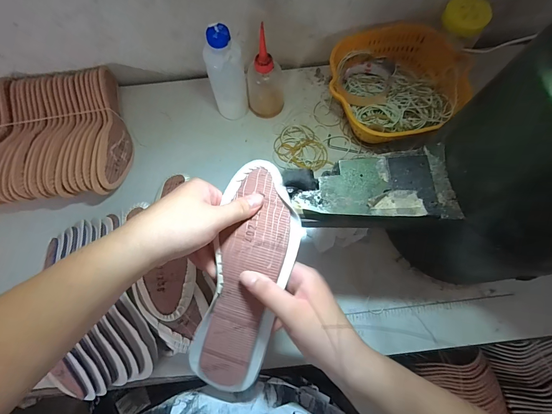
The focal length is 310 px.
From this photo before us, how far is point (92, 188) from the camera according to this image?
473 millimetres

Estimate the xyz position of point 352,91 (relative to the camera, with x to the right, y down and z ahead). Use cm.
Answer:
(12.7, -19.2, 50.7)

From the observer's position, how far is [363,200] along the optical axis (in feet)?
1.066

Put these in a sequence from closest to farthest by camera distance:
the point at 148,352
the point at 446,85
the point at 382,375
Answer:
the point at 382,375, the point at 148,352, the point at 446,85

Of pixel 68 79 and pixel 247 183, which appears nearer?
pixel 247 183

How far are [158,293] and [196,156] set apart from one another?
26.4 centimetres

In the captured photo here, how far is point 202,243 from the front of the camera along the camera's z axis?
0.270 m

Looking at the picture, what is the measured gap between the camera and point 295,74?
57.8cm

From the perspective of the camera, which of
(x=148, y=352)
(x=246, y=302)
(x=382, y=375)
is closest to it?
(x=382, y=375)

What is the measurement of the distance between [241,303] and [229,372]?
0.079 m

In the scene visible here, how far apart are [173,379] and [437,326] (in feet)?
1.303

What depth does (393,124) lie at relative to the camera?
481 millimetres

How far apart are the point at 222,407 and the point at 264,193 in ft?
0.785

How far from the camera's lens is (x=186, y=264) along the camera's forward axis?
1.352 feet

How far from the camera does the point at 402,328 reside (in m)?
0.454

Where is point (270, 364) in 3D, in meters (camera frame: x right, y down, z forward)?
(-0.008, 0.216, 0.420)

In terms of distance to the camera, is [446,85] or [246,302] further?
[446,85]

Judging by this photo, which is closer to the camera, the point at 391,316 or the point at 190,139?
the point at 391,316

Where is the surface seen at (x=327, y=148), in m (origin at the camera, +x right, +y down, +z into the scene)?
(0.091, -0.103, 0.538)

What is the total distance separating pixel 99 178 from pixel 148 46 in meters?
0.240

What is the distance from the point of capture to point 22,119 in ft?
1.656

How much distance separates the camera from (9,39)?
0.467 meters

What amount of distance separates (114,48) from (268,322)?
0.505 m
